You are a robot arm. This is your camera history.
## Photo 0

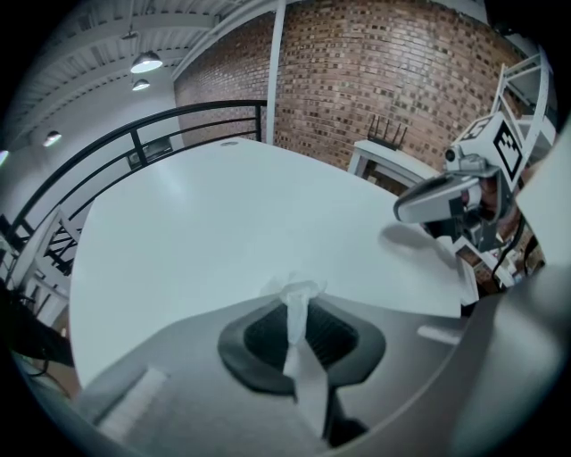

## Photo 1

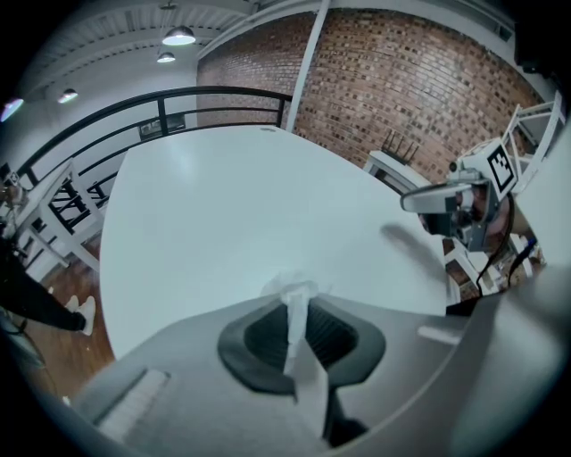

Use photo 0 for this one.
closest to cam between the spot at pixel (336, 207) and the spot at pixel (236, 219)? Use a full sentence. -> Of the spot at pixel (336, 207) and the spot at pixel (236, 219), nearest the camera position is the spot at pixel (236, 219).
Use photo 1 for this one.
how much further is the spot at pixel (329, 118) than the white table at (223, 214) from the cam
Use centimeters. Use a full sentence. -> The depth gap between the white table at (223, 214) and the farther spot at pixel (329, 118) is 112.5 centimeters.
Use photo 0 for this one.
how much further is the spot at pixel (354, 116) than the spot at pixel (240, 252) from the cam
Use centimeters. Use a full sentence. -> The spot at pixel (354, 116) is more remote from the camera than the spot at pixel (240, 252) by 83.6 centimeters.
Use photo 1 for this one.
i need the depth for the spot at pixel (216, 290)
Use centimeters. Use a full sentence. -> The range from the camera to the spot at pixel (216, 290) is 10.1 centimeters.
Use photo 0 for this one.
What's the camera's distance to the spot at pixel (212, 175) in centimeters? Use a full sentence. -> The distance between the lens and the spot at pixel (212, 175) is 25.8 centimeters.
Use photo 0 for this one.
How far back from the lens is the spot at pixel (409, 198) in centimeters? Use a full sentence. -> In camera coordinates, the spot at pixel (409, 198) has a depth of 12.3 centimeters.
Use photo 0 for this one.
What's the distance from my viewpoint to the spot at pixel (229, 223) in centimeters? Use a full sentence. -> The distance from the camera to the spot at pixel (229, 223) is 17.1 centimeters.
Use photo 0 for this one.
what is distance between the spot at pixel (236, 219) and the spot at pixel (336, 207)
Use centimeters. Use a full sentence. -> Taking depth into account, the spot at pixel (236, 219) and the spot at pixel (336, 207) are 15.7 centimeters apart.
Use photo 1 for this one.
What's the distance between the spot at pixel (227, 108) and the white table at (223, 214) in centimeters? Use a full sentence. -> The distance separating the spot at pixel (227, 108) and the white table at (223, 214) is roughly 156.9 centimeters.
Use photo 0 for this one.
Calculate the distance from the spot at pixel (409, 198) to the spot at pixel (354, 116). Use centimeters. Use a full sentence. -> In the real scene, the spot at pixel (409, 198) and the spot at pixel (354, 116) are separated by 140.4 centimeters, point to point.
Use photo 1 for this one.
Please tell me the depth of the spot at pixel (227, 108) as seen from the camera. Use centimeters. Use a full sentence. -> Looking through the camera, the spot at pixel (227, 108) is about 102.9 centimeters away.
